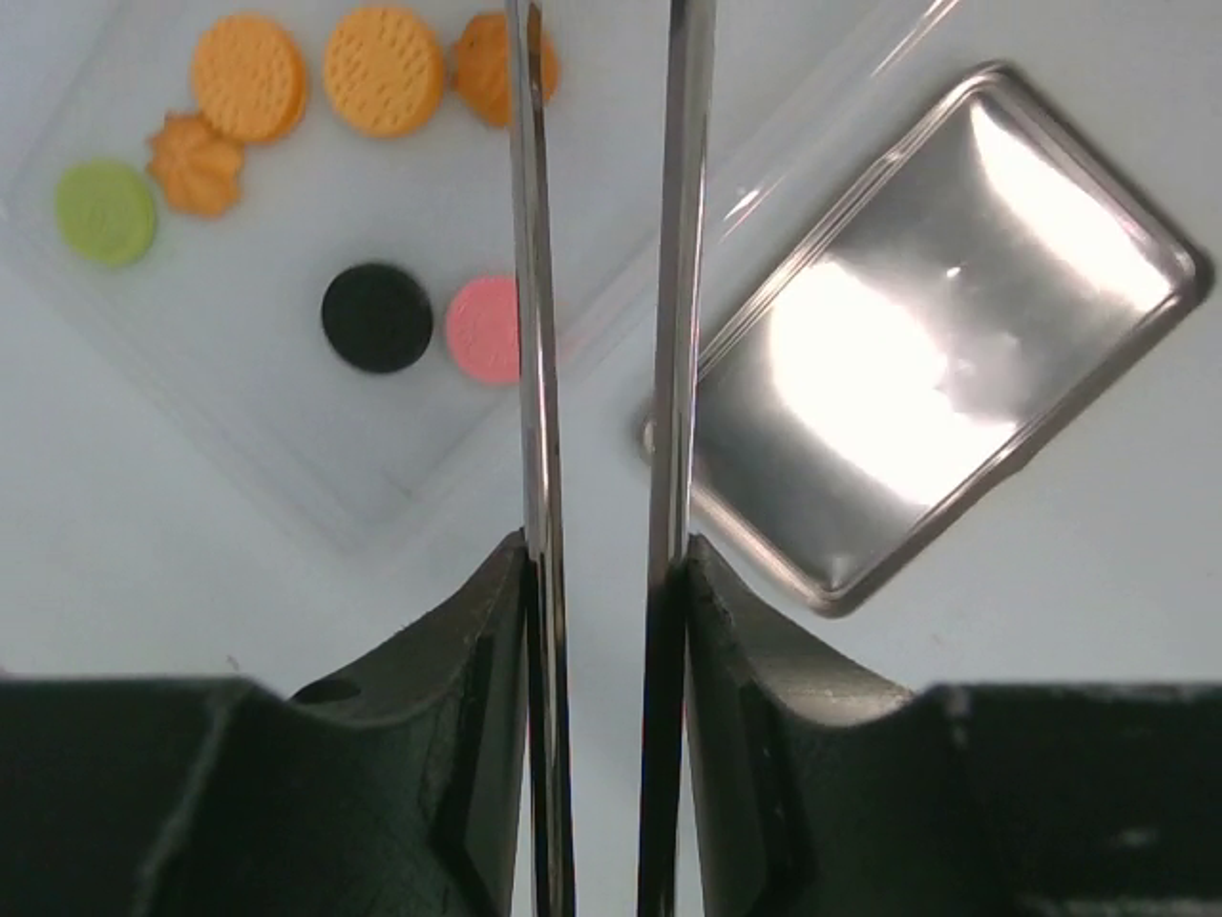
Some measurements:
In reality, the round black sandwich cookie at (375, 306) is 0.047 m wide.
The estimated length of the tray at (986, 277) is 0.196 m.
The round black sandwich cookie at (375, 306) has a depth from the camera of 0.308 m.
